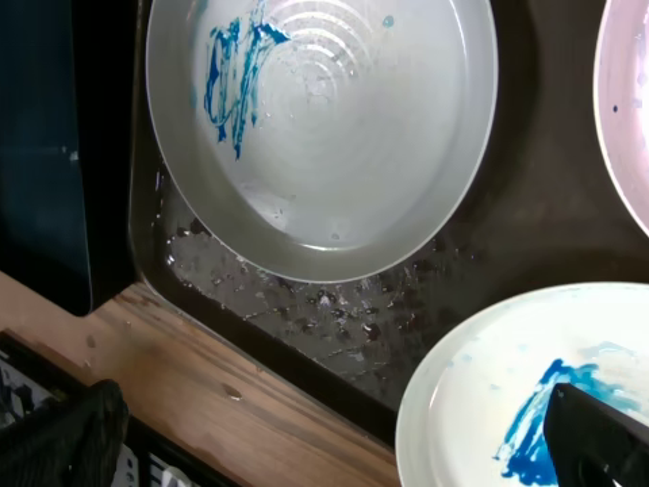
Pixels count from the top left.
**Question:** What is the depth gap between the gripper fingertips and the tray seen at [542, 230], along the approach direction only?
**Answer:** 0.103 m

**Question:** Determine if the tray seen at [542, 230] is positioned left of the end effector. (Y/N)
**Answer:** N

